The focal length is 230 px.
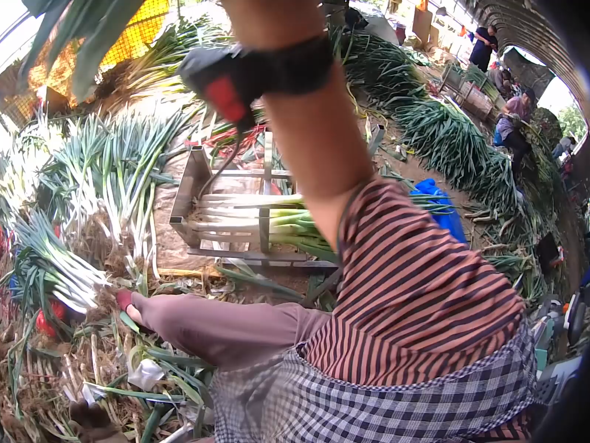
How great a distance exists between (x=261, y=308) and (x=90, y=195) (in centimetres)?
93.7

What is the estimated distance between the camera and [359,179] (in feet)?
0.742

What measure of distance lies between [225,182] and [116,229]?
568 mm

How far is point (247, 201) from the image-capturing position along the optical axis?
0.754 m

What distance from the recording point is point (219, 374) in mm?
401

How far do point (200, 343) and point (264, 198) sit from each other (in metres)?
0.514

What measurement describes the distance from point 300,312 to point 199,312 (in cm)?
22.6

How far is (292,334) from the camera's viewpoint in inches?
17.41

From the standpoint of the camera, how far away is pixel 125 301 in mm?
663

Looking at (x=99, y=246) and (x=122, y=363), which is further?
(x=99, y=246)

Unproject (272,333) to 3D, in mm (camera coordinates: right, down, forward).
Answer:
(-42, 231, 425)

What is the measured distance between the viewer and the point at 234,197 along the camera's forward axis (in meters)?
0.746

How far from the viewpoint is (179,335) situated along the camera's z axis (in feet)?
1.248

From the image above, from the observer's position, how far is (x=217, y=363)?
41.9cm

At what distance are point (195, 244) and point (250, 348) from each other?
414 mm

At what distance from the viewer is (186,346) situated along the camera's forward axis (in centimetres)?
39.4

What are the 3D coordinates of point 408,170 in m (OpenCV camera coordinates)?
(0.723, -0.314, 1.267)

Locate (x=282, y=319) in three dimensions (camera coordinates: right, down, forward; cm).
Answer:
(-2.2, 21.2, 45.7)

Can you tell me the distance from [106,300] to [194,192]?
1.908ft
